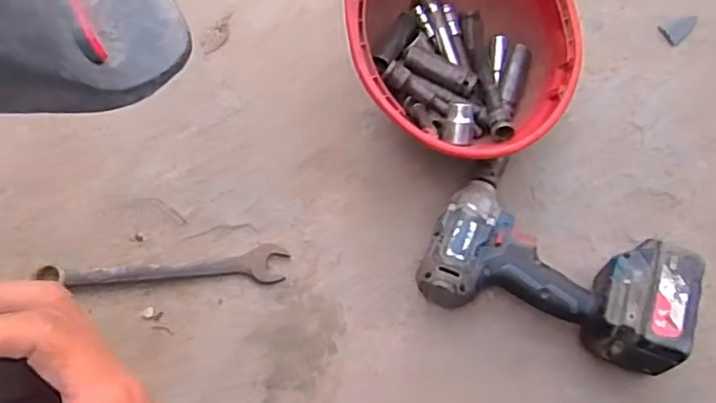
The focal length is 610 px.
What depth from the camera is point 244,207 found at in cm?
64.4

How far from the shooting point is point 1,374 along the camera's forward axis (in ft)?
0.892

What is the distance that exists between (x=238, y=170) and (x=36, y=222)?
212mm

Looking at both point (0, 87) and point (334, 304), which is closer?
point (0, 87)

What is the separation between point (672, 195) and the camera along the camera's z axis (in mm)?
656

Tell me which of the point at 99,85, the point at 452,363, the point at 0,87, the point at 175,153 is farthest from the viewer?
the point at 175,153

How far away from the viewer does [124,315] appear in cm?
59.4

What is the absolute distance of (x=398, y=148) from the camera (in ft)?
2.244

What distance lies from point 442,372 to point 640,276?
202 mm

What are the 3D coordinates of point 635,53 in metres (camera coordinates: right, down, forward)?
(0.328, -0.175, 0.719)

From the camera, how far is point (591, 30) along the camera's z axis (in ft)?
2.438

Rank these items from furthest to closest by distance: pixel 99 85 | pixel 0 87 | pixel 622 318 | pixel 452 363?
pixel 452 363 → pixel 622 318 → pixel 99 85 → pixel 0 87

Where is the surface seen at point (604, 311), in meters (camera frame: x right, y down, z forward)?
(0.222, 0.099, 0.548)

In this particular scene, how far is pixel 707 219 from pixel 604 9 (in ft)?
1.485

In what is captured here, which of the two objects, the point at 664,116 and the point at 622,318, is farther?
the point at 664,116

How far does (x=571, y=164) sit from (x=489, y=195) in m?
0.125

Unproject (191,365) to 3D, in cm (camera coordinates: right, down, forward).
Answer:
(-15.8, 15.6, 57.9)

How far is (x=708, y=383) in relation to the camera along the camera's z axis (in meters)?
0.594

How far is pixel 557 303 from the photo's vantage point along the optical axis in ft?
1.867

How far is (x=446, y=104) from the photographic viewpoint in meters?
0.635

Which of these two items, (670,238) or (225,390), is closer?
(225,390)

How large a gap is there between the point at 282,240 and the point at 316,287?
0.061 m

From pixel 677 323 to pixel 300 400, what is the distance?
344 mm
